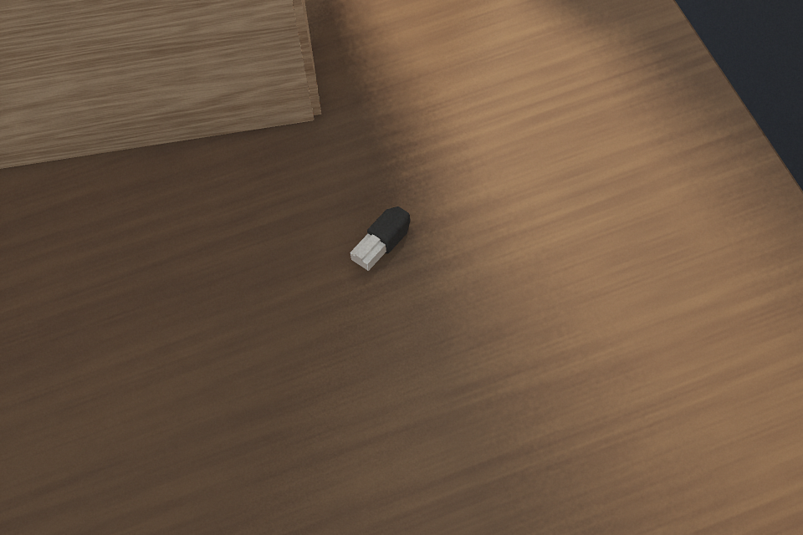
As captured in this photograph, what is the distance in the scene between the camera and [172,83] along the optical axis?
69.6cm

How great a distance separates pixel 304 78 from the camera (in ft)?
2.32

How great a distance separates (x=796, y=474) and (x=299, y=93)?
0.32 metres

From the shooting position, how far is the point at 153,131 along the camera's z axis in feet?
2.38

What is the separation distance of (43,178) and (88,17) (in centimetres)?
12.1

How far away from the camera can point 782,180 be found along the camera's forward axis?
0.70 m

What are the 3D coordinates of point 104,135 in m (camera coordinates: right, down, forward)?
(-0.161, -0.072, 0.724)

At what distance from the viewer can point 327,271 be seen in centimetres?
69.0

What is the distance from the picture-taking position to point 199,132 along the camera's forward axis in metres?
0.73

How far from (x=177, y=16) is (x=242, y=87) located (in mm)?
64

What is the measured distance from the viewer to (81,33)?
25.81 inches

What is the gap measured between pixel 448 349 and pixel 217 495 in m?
0.13

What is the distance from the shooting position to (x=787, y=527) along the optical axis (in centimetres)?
60.4

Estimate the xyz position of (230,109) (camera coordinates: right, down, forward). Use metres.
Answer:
(-0.092, -0.086, 0.720)

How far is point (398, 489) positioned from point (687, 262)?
0.19 metres

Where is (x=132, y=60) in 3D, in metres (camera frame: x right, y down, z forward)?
(-0.137, -0.105, 0.677)

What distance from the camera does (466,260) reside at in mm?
688

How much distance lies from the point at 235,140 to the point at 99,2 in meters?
0.12
